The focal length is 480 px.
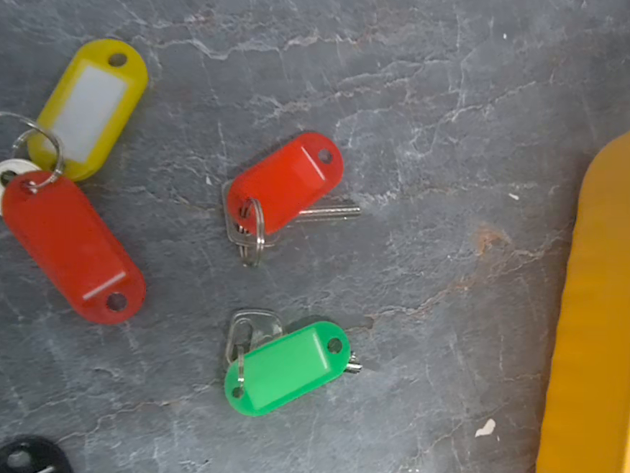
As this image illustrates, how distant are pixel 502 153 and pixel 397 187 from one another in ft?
0.193

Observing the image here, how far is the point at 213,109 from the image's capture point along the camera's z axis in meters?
0.195

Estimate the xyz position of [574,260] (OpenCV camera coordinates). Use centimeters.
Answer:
(12.6, 1.0, 21.5)

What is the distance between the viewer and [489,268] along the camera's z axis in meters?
0.215

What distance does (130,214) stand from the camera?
0.184 m

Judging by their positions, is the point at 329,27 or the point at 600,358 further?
the point at 329,27

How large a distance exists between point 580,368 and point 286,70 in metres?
0.168

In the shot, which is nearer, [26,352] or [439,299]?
[26,352]

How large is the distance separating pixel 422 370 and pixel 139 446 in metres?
0.109

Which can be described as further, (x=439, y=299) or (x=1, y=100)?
(x=439, y=299)

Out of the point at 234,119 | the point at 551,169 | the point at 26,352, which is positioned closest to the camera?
the point at 26,352

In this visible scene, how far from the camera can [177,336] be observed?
0.596 feet

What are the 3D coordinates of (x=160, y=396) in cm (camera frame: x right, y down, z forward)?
(-5.2, 5.3, 17.8)

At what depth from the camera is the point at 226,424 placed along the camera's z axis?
0.181 meters

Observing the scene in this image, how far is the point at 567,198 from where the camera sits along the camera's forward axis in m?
0.232

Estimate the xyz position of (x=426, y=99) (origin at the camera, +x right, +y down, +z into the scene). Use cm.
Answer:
(5.1, -5.6, 21.8)

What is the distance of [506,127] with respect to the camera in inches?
8.96

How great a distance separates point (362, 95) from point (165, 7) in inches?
2.95

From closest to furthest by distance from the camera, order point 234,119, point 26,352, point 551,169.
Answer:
point 26,352 → point 234,119 → point 551,169

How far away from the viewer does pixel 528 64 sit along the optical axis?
0.235 meters

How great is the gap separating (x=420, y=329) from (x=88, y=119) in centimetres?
13.7

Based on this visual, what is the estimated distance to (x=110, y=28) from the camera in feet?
0.627

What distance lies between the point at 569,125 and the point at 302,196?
0.147 meters
